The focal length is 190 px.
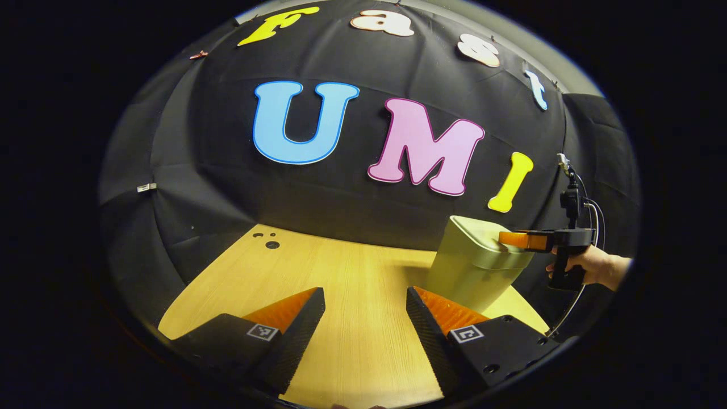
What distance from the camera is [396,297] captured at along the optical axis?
447 mm

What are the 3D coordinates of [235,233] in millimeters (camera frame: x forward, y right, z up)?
(603, -529, -115)

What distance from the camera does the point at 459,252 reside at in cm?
34.0

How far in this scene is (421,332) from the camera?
8.8cm

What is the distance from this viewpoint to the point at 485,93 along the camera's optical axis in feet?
1.319

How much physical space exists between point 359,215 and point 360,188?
0.390 feet

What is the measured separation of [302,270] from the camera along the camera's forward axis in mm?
494

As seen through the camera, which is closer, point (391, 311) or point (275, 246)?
point (391, 311)

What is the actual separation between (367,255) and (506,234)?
475 mm

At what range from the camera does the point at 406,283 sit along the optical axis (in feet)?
1.688

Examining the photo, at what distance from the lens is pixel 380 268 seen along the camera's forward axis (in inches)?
22.81

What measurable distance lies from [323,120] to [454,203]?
0.514 meters

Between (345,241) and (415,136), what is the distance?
1.640 ft

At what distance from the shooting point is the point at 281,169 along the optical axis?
494 millimetres

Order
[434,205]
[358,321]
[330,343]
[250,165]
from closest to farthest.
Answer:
[330,343]
[358,321]
[250,165]
[434,205]

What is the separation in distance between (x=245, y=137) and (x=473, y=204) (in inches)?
32.00

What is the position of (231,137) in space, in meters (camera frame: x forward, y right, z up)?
(0.414, -0.417, 0.255)

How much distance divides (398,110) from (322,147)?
242 mm

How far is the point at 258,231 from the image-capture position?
635 mm

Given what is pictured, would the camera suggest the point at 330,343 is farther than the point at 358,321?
No

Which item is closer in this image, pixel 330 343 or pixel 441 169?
pixel 330 343

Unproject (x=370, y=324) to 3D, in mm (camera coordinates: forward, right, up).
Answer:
(342, 12, -304)

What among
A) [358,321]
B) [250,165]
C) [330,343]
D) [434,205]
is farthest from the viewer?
[434,205]
